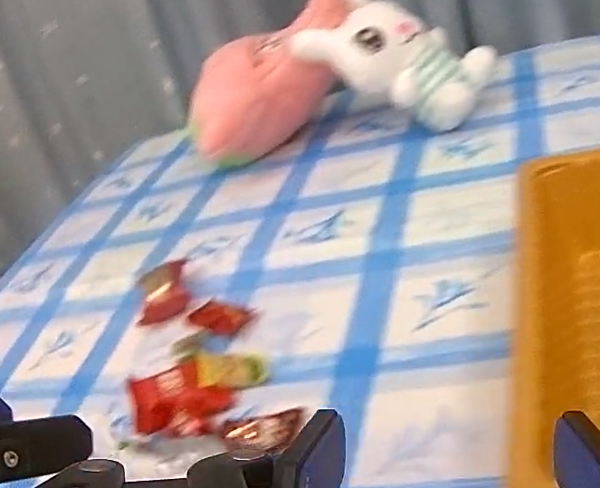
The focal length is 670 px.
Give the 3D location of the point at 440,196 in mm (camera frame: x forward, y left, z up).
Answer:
(553, -115, 39)

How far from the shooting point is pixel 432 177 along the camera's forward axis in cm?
59.0

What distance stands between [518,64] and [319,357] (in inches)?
19.88

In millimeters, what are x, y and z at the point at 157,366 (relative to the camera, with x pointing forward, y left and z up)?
(500, 110, -90)

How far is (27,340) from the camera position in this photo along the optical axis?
61.0 cm

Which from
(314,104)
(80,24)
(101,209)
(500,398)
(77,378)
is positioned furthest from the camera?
(80,24)

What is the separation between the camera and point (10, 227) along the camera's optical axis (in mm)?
1315

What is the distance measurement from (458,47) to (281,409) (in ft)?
2.043

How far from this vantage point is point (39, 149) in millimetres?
1134

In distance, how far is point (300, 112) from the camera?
738mm

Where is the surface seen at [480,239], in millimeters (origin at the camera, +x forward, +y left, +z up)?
(483, -130, 4)

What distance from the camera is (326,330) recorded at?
0.463 m

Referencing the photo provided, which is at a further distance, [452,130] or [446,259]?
[452,130]

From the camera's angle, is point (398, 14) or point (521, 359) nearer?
point (521, 359)

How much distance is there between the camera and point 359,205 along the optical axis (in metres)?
0.590

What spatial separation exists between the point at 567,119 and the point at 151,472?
474mm

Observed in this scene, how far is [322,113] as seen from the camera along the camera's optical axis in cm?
84.7

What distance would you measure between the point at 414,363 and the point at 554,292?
98 mm

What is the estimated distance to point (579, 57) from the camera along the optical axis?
72.7 cm

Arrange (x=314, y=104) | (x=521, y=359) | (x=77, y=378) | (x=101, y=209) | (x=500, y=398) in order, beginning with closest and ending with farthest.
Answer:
(x=521, y=359) → (x=500, y=398) → (x=77, y=378) → (x=314, y=104) → (x=101, y=209)

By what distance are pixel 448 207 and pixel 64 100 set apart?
79.1 cm

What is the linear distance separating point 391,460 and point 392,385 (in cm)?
5.9

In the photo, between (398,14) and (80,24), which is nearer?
(398,14)
